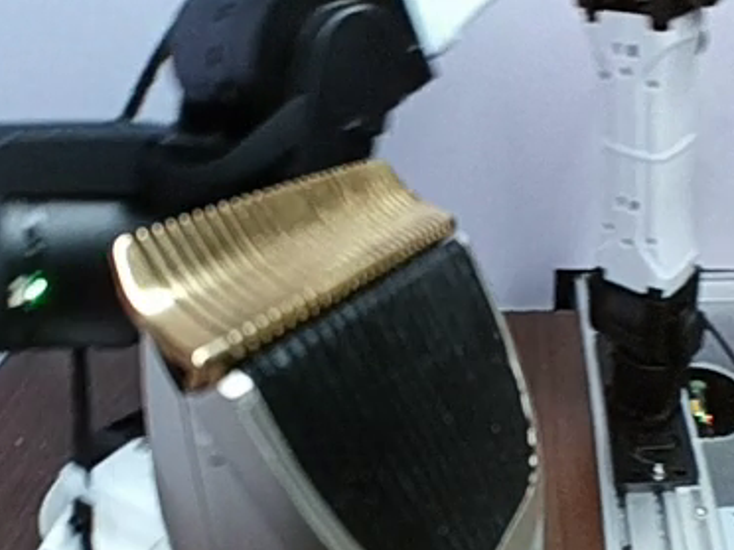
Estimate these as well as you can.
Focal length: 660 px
The depth gap between the point at (287, 75) and the farther point at (606, 66) is 7.2 inches.
From where the picture was taken, the point at (229, 142) is about 7.9 inches away.
Between the point at (135, 166) and the point at (652, 399), the more distant from the lens is the point at (652, 399).
The depth at the point at (237, 28) is 7.4 inches.
